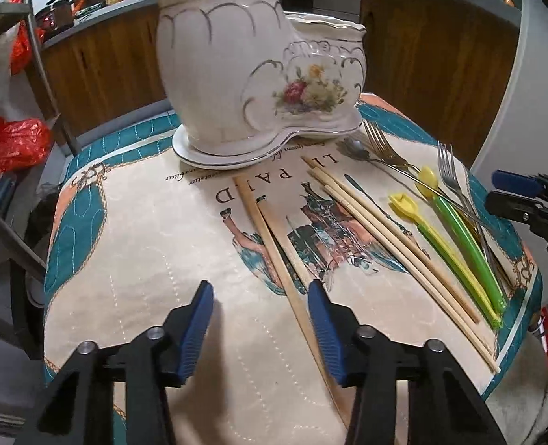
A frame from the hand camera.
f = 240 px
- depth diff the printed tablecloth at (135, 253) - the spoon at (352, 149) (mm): -80
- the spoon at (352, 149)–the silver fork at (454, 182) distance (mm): 117
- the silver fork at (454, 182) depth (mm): 198
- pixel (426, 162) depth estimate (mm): 217
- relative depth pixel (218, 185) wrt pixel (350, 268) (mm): 43
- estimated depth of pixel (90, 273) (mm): 128
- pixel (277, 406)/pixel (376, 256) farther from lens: pixel (376, 256)
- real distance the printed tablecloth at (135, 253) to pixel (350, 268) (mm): 138
